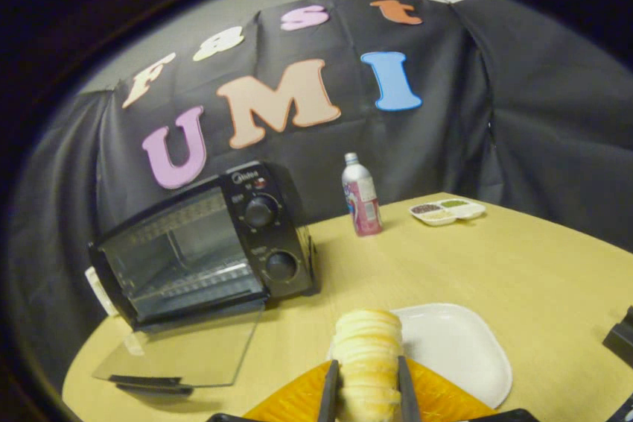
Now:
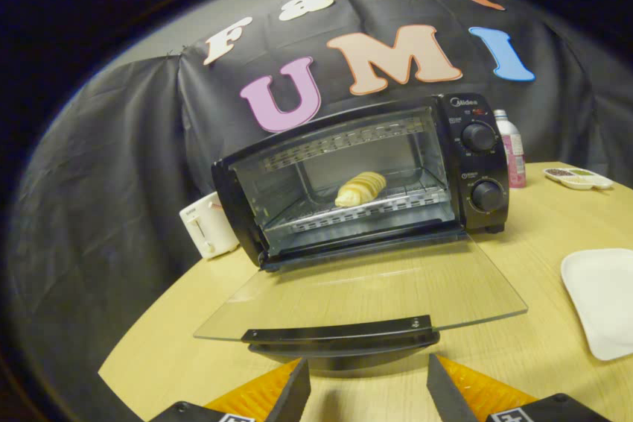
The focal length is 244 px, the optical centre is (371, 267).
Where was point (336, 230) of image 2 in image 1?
[180, 298]
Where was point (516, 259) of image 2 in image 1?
[311, 323]
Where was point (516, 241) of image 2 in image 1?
[325, 303]
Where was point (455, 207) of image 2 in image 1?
[258, 279]
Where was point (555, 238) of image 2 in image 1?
[370, 294]
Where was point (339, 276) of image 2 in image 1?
[183, 339]
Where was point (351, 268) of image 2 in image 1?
[192, 331]
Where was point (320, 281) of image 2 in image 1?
[171, 342]
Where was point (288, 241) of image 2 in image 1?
[150, 308]
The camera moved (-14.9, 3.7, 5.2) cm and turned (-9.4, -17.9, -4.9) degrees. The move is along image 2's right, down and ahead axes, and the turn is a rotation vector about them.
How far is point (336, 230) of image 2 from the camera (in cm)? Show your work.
Same point in image 1: (180, 298)
Lens distortion: too large to triangulate
Estimated depth ≈ 32.9 cm
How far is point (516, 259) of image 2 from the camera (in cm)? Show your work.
Same point in image 1: (311, 323)
Lens distortion: too large to triangulate
Estimated depth ≈ 24.2 cm
